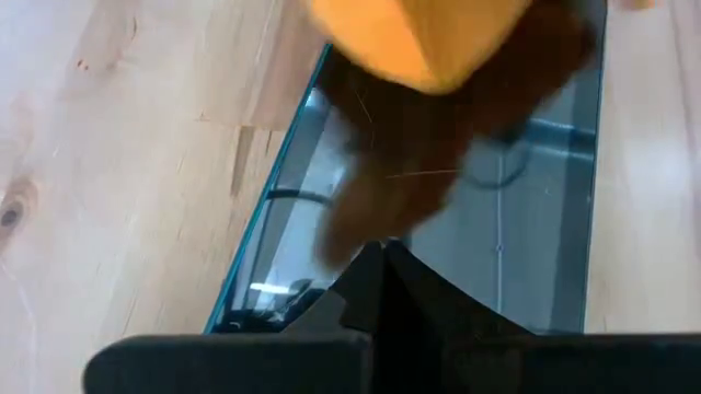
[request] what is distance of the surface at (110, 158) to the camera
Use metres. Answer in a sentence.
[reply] Judging by eye, the surface at (110, 158) is 0.109 m from the camera.
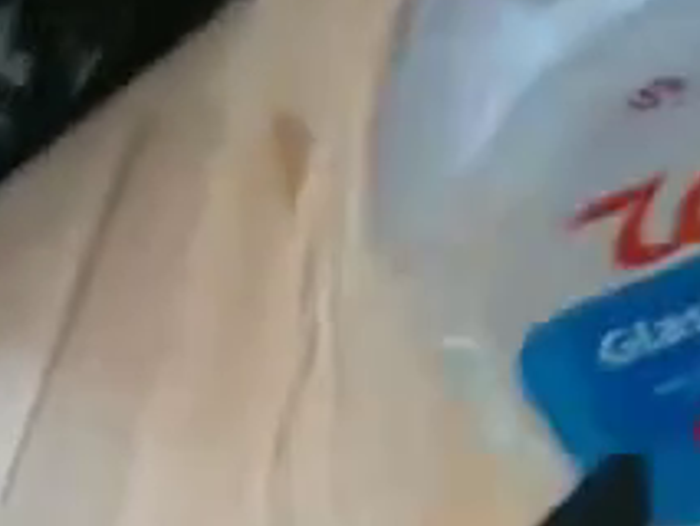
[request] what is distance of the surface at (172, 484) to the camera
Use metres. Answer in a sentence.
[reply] Judging by eye, the surface at (172, 484) is 0.305 m from the camera.
